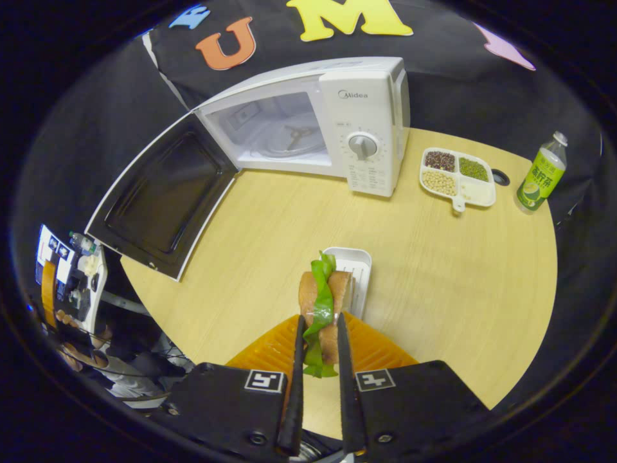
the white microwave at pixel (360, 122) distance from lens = 0.216 m
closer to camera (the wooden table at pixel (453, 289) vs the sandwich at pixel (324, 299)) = The sandwich
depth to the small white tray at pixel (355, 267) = 0.279 m
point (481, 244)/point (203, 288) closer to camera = Point (481, 244)
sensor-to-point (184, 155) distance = 0.361 m
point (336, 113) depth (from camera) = 0.217 m
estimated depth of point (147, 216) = 0.309 m
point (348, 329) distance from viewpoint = 0.111 m
